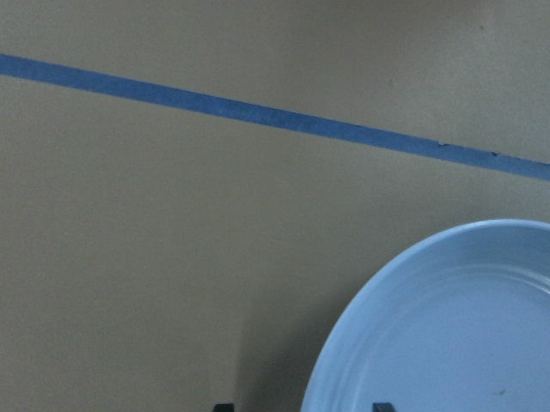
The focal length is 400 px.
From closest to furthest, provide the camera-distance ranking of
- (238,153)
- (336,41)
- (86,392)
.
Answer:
(86,392), (238,153), (336,41)

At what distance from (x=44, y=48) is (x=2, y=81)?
0.076 feet

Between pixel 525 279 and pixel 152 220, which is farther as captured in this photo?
pixel 525 279

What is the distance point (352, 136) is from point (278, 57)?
0.053 meters

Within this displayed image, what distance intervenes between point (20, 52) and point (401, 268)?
0.631ft

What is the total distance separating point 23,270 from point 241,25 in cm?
14.8

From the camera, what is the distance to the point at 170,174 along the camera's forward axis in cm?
17.7

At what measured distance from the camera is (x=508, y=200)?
0.205m

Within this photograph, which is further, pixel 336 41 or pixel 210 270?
pixel 336 41

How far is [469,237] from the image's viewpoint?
180mm

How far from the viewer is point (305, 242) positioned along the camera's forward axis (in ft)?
0.595

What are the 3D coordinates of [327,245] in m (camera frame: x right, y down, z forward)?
(0.024, 0.017, 0.183)

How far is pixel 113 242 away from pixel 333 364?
0.337ft

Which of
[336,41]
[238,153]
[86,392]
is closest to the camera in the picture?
[86,392]

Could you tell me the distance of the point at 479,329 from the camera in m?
0.184

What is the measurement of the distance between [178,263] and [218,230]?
0.072 feet

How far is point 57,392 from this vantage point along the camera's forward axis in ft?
0.499

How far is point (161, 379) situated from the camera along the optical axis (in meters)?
0.159

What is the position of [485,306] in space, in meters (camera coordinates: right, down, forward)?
(0.098, 0.046, 0.187)

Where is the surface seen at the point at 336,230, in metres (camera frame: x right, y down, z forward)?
(0.028, 0.010, 0.185)

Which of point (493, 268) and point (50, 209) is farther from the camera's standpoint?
point (493, 268)

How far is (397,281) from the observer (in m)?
0.172

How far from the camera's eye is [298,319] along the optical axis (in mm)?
173
